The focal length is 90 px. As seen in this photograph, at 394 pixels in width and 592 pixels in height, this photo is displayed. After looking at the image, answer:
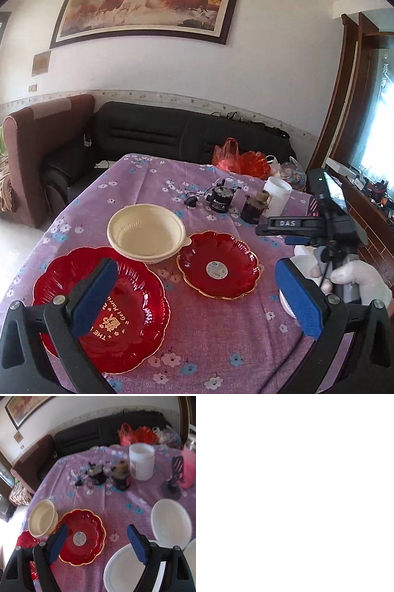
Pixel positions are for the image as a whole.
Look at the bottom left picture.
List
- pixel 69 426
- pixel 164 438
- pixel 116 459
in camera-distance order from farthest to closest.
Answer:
pixel 69 426 → pixel 164 438 → pixel 116 459

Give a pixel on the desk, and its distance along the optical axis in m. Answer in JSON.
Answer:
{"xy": [114, 504], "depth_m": 0.279}

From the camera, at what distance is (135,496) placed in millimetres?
267

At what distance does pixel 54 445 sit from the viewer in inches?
56.32

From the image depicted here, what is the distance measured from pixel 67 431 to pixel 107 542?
1590 millimetres

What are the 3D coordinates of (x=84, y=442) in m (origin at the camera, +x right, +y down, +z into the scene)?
(-0.199, -0.764, 1.218)

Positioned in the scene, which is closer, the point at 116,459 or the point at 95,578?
the point at 95,578

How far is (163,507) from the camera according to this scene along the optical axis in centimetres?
18.5

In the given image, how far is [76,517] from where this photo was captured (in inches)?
10.80

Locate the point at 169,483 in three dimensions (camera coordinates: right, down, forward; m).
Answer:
(0.250, -0.041, 0.254)

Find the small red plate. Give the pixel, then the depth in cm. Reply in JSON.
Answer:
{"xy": [82, 536], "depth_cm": 24.8}

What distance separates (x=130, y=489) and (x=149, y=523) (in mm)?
128

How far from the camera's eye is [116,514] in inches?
10.13

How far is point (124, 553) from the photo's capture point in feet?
0.49

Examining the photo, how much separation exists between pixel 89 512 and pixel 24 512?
226.5 cm

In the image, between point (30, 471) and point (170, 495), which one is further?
point (30, 471)

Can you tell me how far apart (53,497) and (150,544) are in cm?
40.9

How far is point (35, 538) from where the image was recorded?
0.26 m

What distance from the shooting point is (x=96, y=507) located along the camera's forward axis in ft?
0.96
